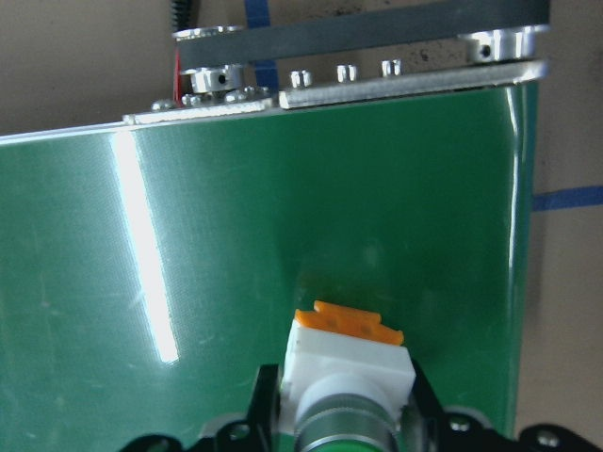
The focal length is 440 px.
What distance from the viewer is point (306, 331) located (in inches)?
5.61

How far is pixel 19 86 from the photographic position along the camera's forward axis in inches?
7.98

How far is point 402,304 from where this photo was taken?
0.157 m

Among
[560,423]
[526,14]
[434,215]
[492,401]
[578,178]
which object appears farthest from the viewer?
[560,423]

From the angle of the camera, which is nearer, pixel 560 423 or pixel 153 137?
pixel 153 137

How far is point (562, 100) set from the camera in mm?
197

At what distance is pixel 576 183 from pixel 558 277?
51 mm

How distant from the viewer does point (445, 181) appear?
14.2 centimetres

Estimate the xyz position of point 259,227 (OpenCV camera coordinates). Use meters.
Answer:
(-0.016, 0.001, 0.149)

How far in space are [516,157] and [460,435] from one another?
8.5 cm

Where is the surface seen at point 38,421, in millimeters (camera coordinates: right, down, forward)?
(-111, 82, 180)

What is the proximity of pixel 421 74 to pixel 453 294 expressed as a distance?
0.250ft

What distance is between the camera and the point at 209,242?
15.2 cm

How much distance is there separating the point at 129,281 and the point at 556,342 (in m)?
0.223

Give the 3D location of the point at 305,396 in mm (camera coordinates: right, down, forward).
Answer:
(0, 53, 134)

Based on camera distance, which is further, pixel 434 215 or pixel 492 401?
pixel 492 401

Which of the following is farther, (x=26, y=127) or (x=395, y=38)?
(x=26, y=127)

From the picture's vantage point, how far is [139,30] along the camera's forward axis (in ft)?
0.633

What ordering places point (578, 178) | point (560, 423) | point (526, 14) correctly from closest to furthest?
point (526, 14)
point (578, 178)
point (560, 423)

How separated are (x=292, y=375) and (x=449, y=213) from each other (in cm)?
7.3

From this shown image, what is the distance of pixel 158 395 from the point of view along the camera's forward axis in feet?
0.570

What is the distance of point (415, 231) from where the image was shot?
0.485 feet

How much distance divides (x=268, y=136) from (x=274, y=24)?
79mm
